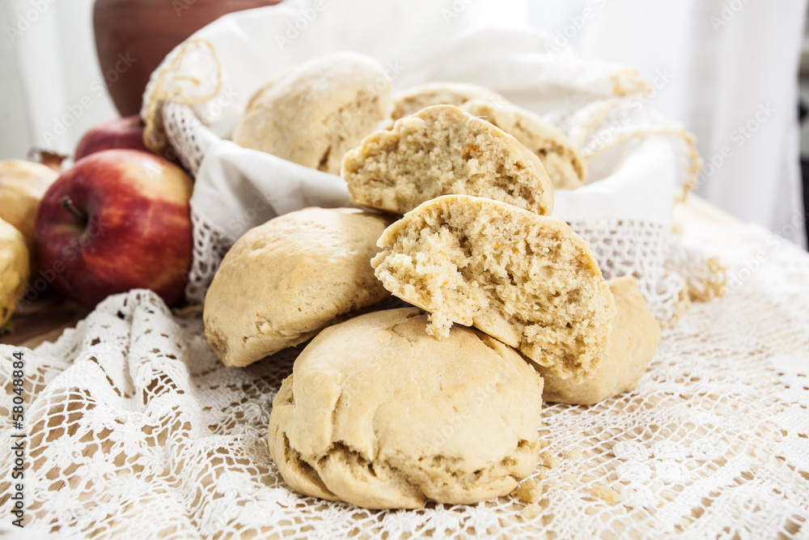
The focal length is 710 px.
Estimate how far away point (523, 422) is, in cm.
23.0
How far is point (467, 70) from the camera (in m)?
0.44
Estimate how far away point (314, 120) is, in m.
0.31
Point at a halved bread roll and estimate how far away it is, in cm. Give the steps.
Position in the image: (502, 278)
Edge pixels: (388, 227), (609, 329)
Size in pixels = √((609 - 388)² + (329 - 227)²) = 243 px
Physical size ≈ 8.2 cm
Distance from the camera = focal length × physical size / size in pixels = 710 × 8.2 / 243 = 24.0 cm
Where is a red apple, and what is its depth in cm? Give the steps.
Position in the image: (116, 227)
Edge pixels: (39, 259), (189, 197)
Size in pixels = √((189 - 39)² + (259 - 197)²) = 162 px
Physical size ≈ 7.8 cm
Distance from the camera = focal length × physical size / size in pixels = 710 × 7.8 / 162 = 34.2 cm
